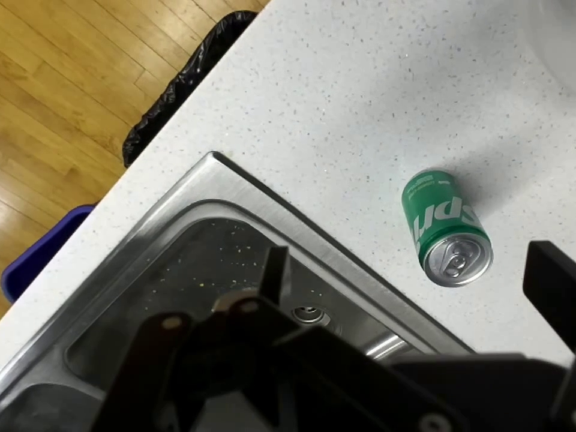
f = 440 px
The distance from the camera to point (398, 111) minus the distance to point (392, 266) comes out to -9.2 cm.
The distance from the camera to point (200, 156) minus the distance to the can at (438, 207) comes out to 5.6 cm.
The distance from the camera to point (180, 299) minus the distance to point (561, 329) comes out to 44.5 cm.
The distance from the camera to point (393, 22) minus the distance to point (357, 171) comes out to -7.2 cm.
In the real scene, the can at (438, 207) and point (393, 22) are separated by 15.2 cm, point to point.
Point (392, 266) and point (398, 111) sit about 17.3 cm from each other.
